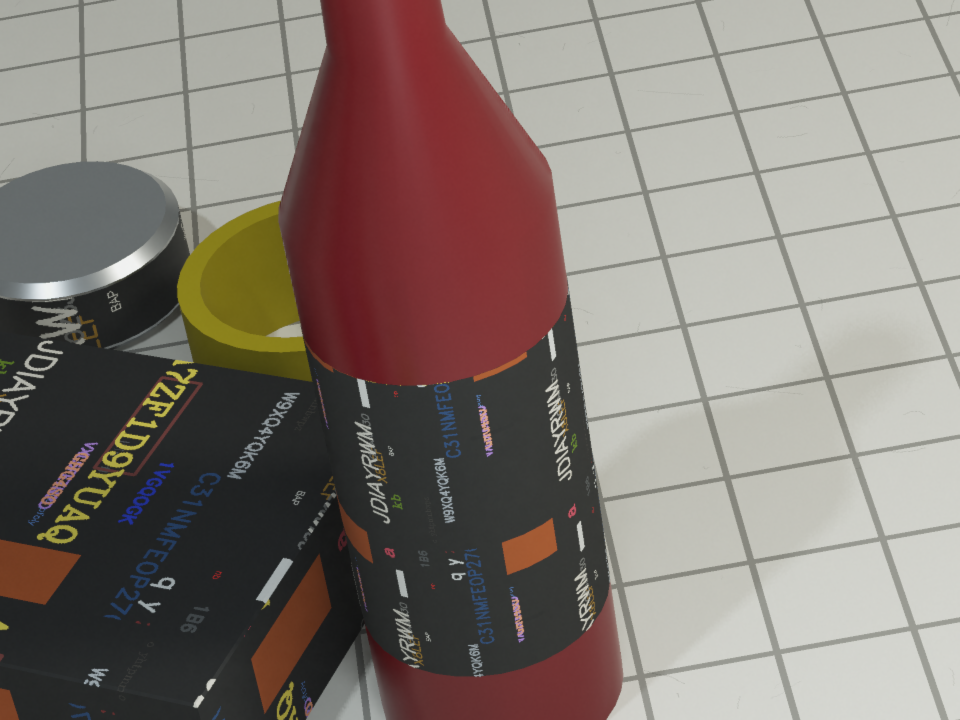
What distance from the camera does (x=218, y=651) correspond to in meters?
0.874

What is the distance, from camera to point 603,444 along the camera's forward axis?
3.327 ft

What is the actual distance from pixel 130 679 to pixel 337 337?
0.433 ft

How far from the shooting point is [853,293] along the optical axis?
106.2cm

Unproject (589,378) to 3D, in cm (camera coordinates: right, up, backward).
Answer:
(3.8, -0.6, -104.4)

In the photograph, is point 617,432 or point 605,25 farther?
point 605,25

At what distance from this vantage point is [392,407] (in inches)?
32.11

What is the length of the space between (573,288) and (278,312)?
0.354 feet

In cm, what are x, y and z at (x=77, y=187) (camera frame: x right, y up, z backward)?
(-15.1, 6.5, -111.8)

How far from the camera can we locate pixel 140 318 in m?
1.089

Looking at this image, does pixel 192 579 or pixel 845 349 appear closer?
pixel 192 579

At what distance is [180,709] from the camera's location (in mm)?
861

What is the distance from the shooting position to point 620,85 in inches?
46.79

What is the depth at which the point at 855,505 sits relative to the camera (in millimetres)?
973

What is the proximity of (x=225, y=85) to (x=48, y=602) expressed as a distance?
377mm

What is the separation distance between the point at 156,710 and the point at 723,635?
18.3 cm

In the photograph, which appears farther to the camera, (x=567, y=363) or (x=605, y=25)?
(x=605, y=25)

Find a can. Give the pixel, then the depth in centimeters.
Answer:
[89,253], 108.3 centimeters
